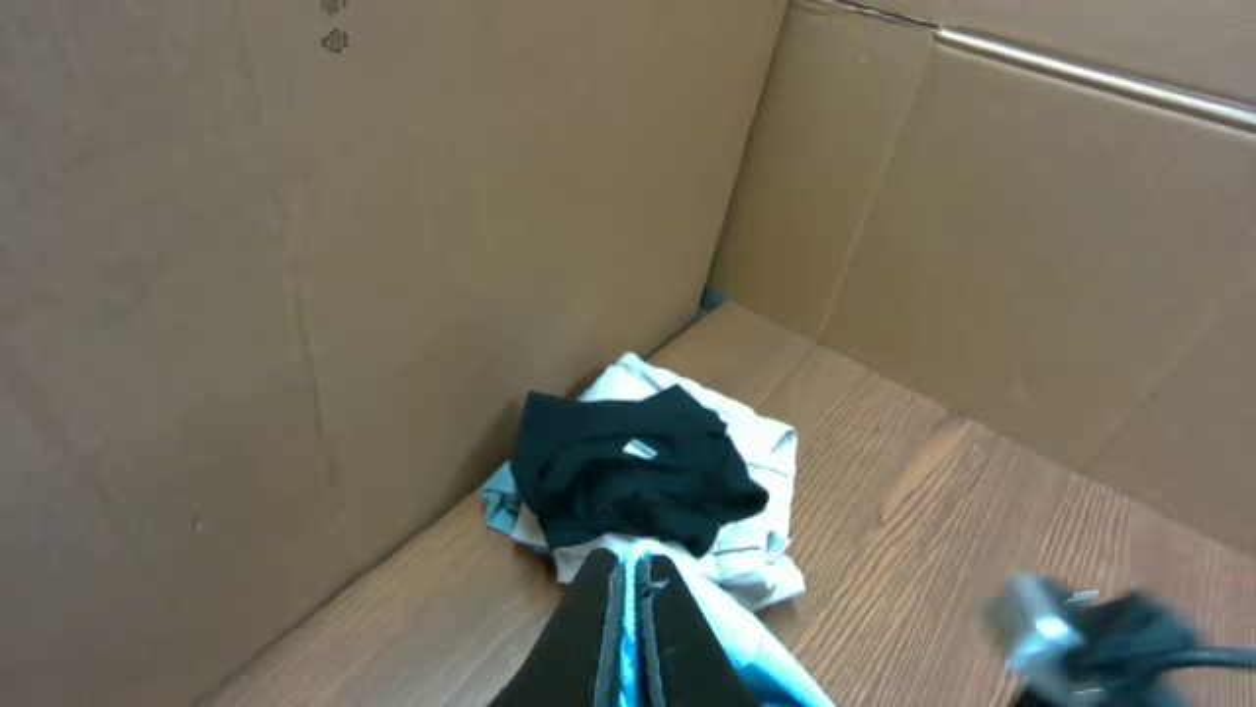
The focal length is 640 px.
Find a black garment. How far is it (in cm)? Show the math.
Location: (595, 491)
Endpoints: (513, 471), (746, 471)
Size in the image = 746 - 513 = 233 px
True size ≈ 22.4 cm
Distance = focal length × true size / size in the image = 640 × 22.4 / 233 = 61.5 cm
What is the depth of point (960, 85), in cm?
72.9
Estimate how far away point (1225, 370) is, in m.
0.694
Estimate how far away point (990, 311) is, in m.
0.818
